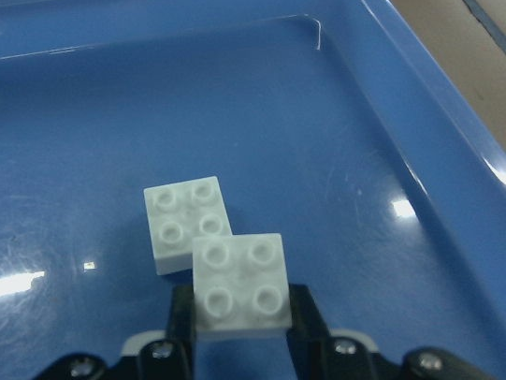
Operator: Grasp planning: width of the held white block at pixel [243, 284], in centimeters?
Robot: 3 centimeters, roughly.
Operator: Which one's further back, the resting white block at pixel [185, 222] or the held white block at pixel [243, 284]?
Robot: The resting white block sits farther back.
